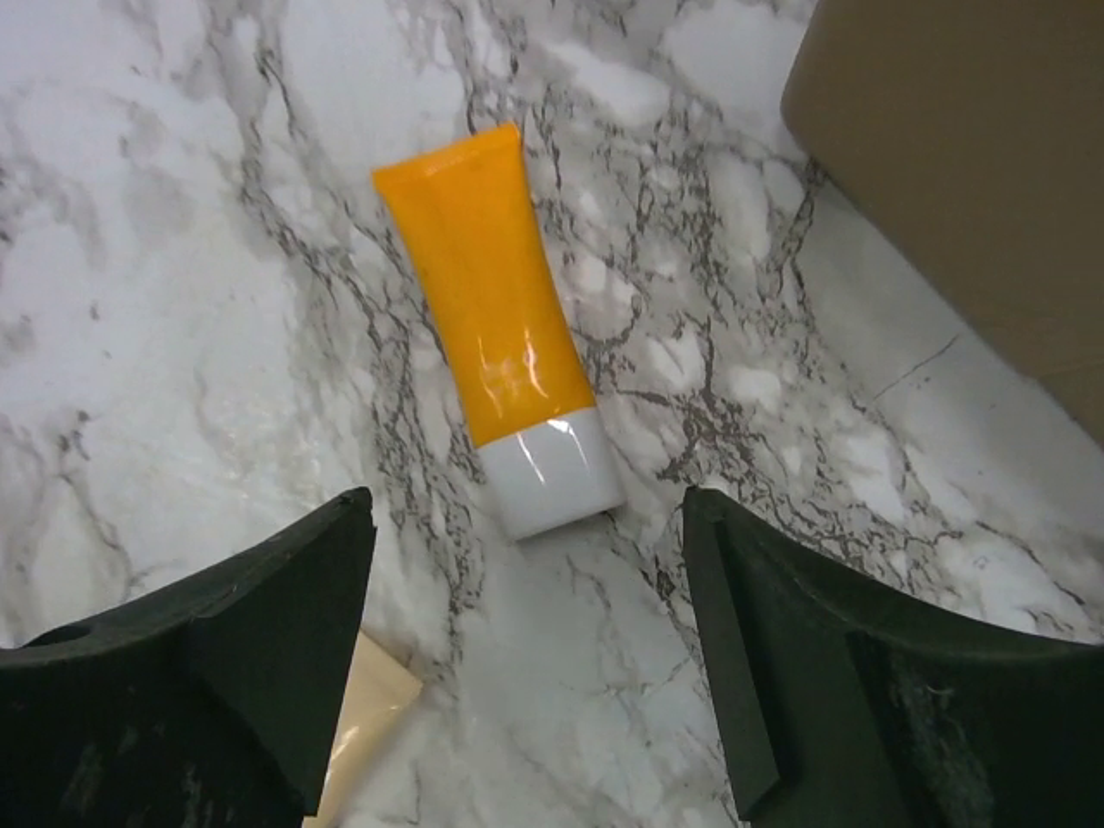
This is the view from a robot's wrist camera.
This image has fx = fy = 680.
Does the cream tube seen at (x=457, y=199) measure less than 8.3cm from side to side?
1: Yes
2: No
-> 1: Yes
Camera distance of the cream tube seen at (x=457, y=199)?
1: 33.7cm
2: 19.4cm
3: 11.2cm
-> 2: 19.4cm
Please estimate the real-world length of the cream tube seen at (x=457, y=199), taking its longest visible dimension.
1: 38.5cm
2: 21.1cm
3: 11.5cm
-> 3: 11.5cm
